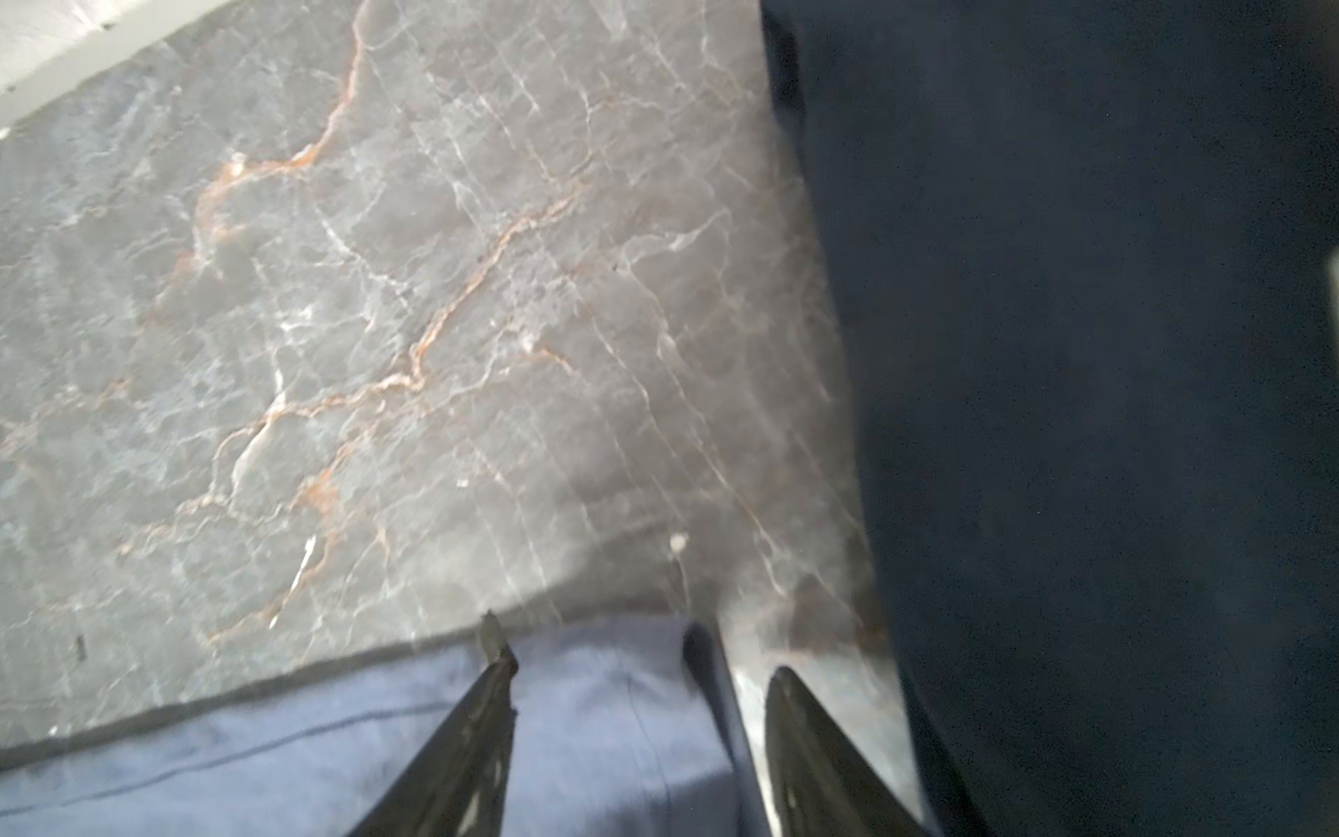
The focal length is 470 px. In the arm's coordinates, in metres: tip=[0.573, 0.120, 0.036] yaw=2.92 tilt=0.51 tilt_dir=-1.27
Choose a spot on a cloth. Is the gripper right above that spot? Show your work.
Cloth: pixel (630, 757)
Going straight down, the gripper lands at: (658, 646)
Error right in the picture ≈ -0.007 m
Error up in the picture ≈ -0.027 m
Picture right, in the arm's axes = (cos(yaw), sin(yaw)) = (cos(2.92), sin(2.92)) = (-0.976, 0.220)
Picture up, in the arm's axes = (-sin(yaw), cos(yaw)) = (-0.220, -0.976)
Move = error right · picture right + error up · picture up = -0.007 · (-0.976, 0.220) + (-0.027) · (-0.220, -0.976) = (0.013, 0.025) m
New position = tip + move = (0.573, 0.120) + (0.013, 0.025) = (0.586, 0.145) m
Distance to move = √(0.013² + 0.025²) = 0.028 m
Lined up (within 0.02 m)? 0.028 ≥ 0.02, so no
